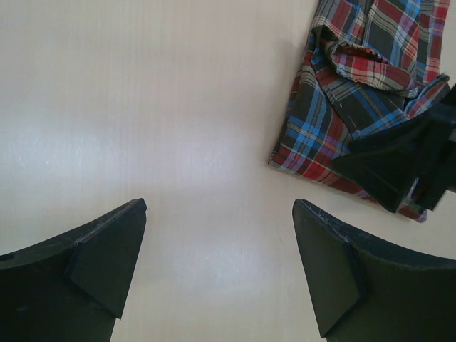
[INFO] the plaid cloth at [368, 76] left-right relation to gripper: right
[INFO] the plaid cloth at [368, 76] forward separation from fingertips along the gripper's axis: 21.1 cm
